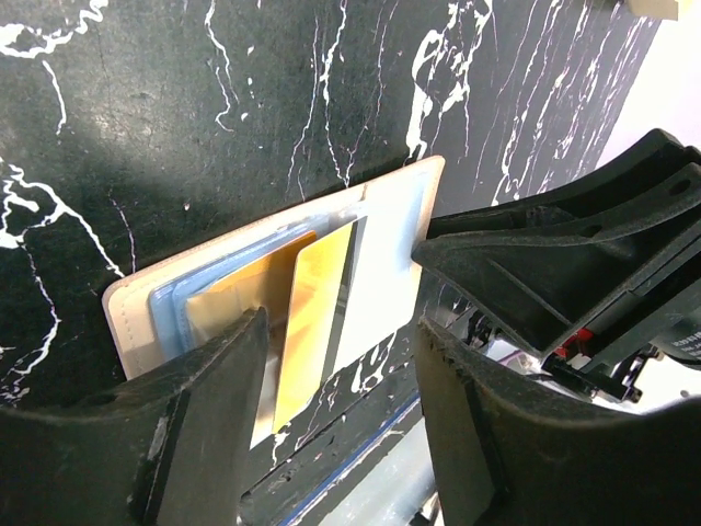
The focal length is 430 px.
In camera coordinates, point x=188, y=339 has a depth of 13.2 cm.
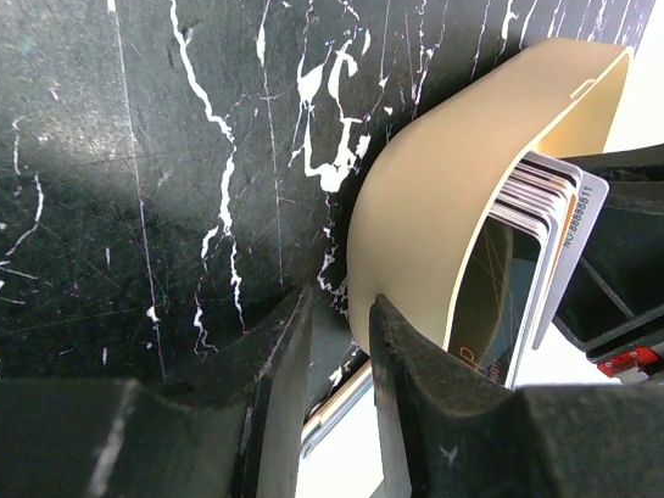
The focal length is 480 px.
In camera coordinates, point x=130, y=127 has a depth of 8.5 cm.
